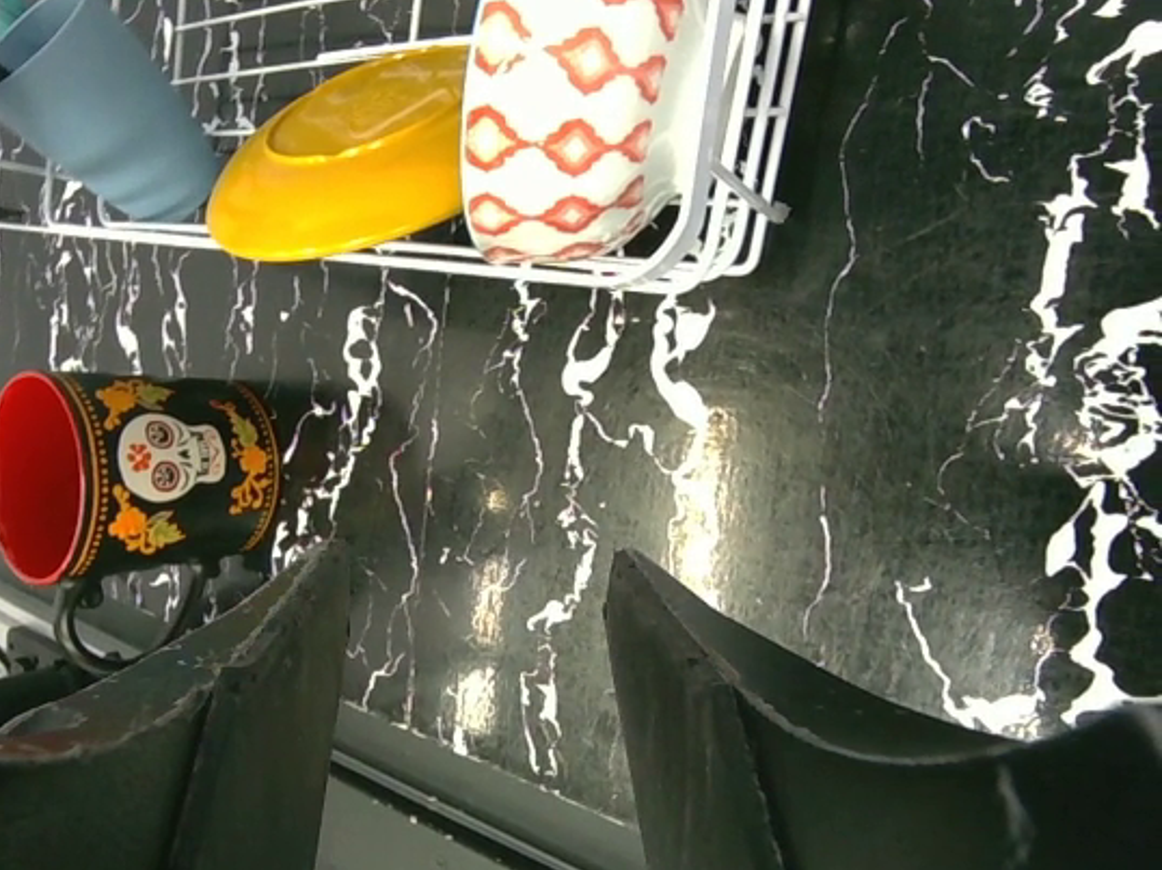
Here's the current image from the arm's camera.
How wide is the cup at (85, 96) from the gripper's point of view? Tell me briefly. Around 6.9 centimetres, I'd say.
Is the red-and-white patterned bowl nearer to the camera than the mustard-yellow plate, or the other way round? Answer in a sentence. Pretty sure it's the red-and-white patterned bowl.
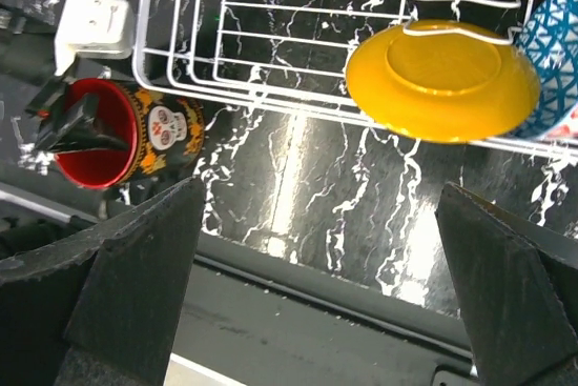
How wide is the mustard-yellow plate from the gripper's point of view? Tell me briefly. Around 14.2 centimetres, I'd say.
Is the mustard-yellow plate nearer to the camera than the dish rack, or the other way round? Answer in a sentence. Pretty sure it's the mustard-yellow plate.
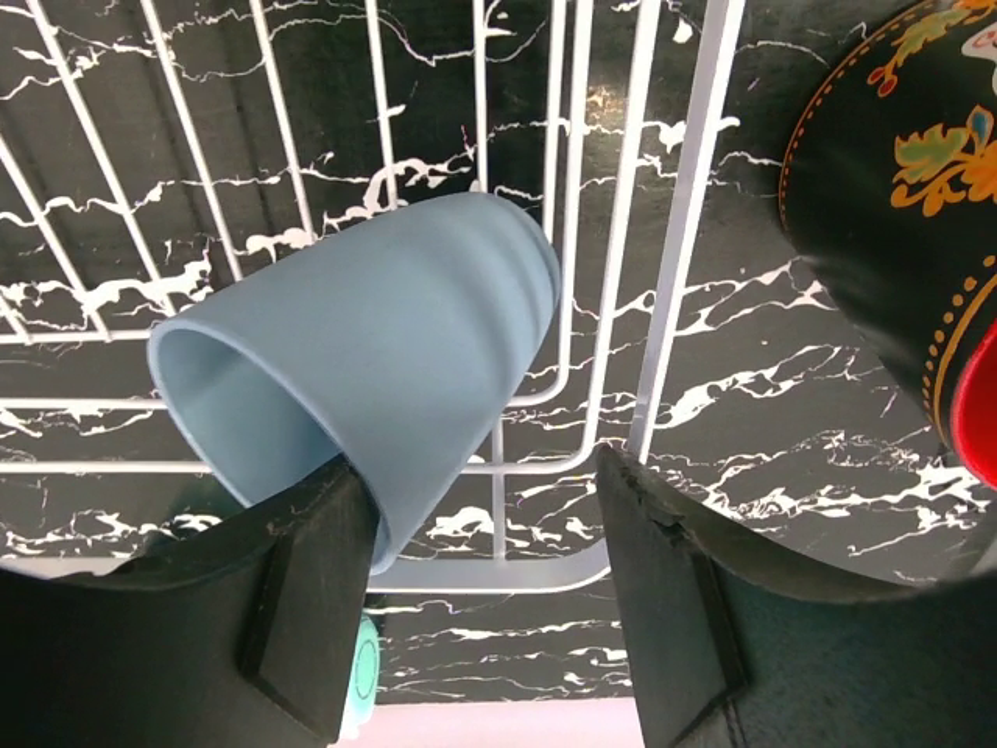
How wide is the light blue cup at (382, 346) from the gripper's point of view? Tell me briefly. Around 6.7 centimetres, I'd say.
